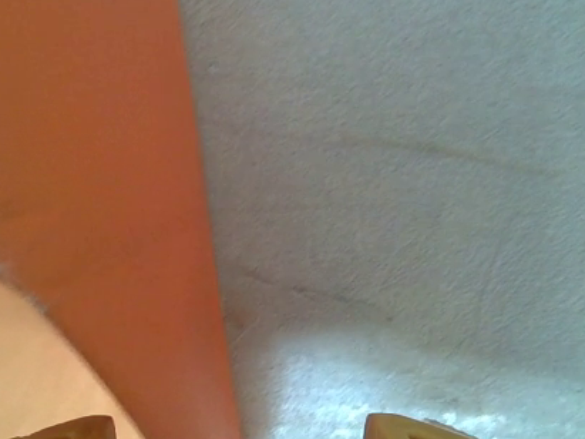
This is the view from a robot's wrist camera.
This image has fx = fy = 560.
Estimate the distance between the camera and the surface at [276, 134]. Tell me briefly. 11.1cm from the camera.
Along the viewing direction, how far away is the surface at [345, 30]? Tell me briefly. About 10.5cm.
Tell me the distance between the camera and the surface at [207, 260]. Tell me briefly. 11.3cm or so.
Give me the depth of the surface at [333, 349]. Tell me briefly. I'd estimate 11.7cm.
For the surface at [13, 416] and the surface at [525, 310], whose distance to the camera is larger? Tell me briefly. The surface at [13, 416], it's more distant.
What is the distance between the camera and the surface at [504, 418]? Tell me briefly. Maybe 11.4cm.
